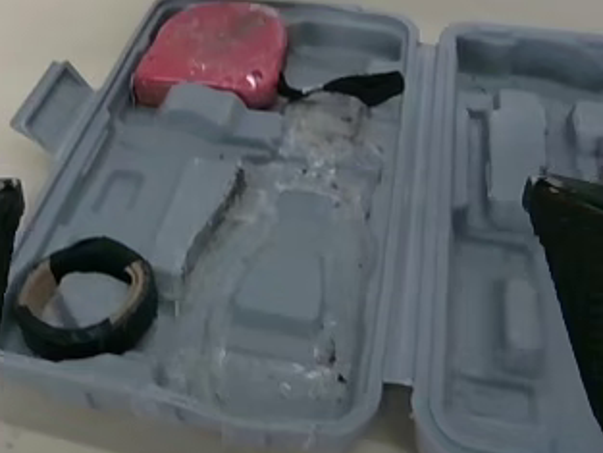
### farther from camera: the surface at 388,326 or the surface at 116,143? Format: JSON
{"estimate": "surface at 116,143"}

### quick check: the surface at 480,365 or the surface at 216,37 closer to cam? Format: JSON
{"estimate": "surface at 480,365"}

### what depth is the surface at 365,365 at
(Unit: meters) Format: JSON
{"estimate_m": 0.221}

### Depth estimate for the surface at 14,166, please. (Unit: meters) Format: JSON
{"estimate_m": 0.288}

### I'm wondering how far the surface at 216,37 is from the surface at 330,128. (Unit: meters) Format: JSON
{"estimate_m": 0.065}

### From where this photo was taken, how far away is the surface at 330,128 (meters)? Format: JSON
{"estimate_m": 0.297}

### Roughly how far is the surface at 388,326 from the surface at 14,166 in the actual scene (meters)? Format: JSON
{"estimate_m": 0.159}

